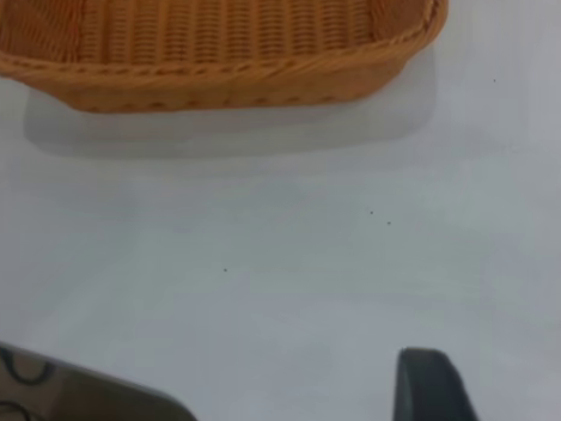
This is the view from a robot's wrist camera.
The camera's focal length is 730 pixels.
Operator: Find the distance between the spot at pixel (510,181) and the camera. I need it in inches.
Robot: 18.8 inches
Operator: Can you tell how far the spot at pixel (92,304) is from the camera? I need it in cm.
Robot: 44.9 centimeters
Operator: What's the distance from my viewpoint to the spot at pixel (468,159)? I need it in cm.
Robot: 48.6 centimeters
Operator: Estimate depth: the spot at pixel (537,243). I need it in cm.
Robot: 45.7 centimeters
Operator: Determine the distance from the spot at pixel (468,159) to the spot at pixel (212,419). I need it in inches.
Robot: 9.2 inches
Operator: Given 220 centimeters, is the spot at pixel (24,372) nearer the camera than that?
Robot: yes
